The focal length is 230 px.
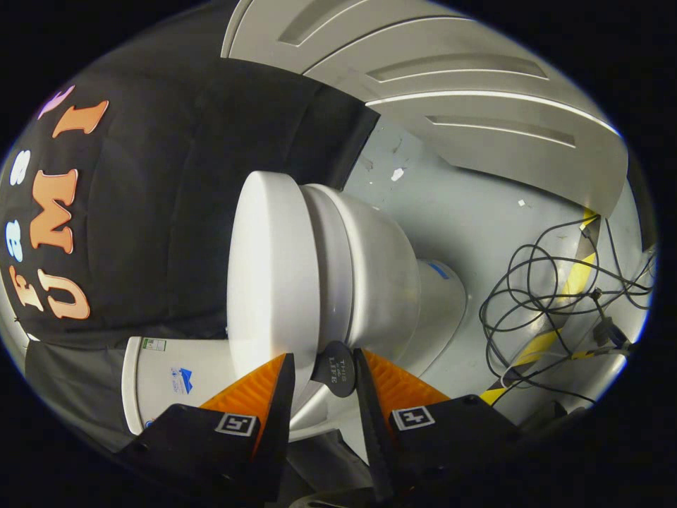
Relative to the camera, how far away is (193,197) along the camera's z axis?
0.83 metres

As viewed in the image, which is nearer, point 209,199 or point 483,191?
point 483,191

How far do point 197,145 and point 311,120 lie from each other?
0.56 metres

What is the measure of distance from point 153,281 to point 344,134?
137.0cm

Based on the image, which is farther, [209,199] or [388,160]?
[209,199]

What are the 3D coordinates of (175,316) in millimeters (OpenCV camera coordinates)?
(-978, 433, 1059)

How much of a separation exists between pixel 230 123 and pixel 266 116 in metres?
0.17

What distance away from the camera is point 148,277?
2.782 ft

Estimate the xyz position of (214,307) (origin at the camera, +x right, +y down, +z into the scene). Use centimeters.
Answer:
(-75.6, 37.7, 121.3)

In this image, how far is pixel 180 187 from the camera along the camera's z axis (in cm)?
76.2

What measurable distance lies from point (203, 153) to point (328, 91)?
2.368ft

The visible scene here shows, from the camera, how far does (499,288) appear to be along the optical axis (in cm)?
35.2

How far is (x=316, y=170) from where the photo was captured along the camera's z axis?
3.698 feet

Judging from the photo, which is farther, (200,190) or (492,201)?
(200,190)

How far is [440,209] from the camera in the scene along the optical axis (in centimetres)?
51.8

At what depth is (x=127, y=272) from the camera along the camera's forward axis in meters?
0.75

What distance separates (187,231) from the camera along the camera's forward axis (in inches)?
34.99

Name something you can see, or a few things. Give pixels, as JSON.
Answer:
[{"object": "toilet bowl", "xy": [378, 274]}, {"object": "floor", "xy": [462, 212]}, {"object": "white toilet lid", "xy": [267, 271]}]
